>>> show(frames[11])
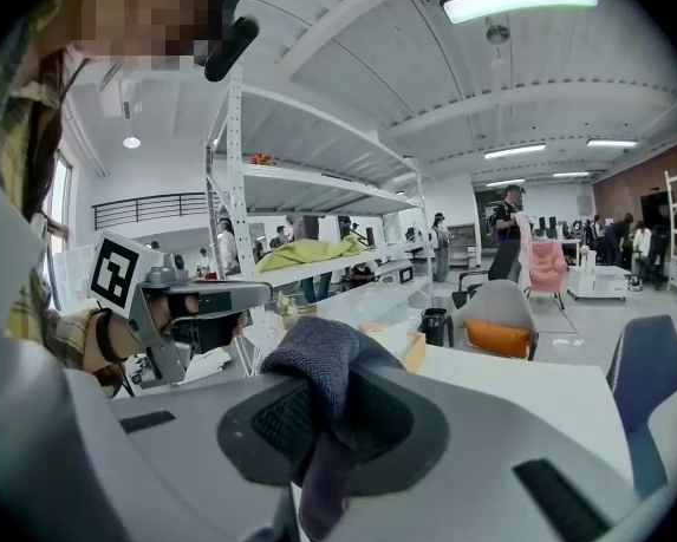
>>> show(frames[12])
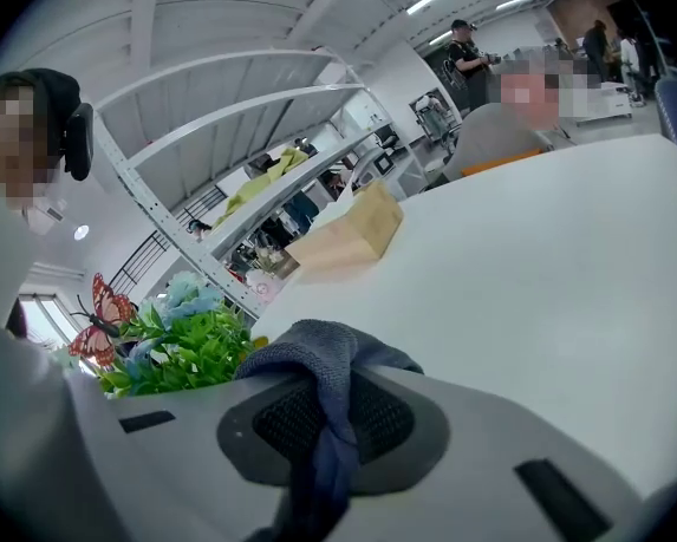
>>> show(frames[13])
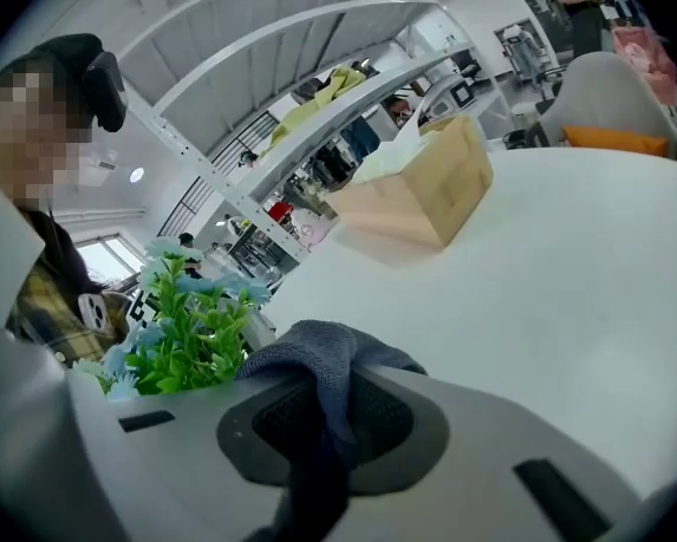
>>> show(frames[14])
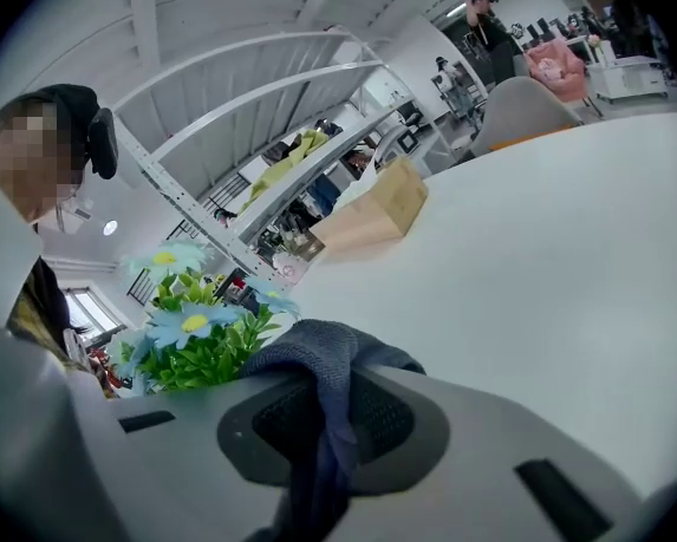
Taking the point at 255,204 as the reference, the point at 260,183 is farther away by 22.6 cm.
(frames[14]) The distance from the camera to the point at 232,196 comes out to 605.7 cm.
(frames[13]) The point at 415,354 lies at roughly 11.2 cm from the camera.
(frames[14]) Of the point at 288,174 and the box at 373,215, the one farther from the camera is the point at 288,174.
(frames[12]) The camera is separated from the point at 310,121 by 133.6 cm.
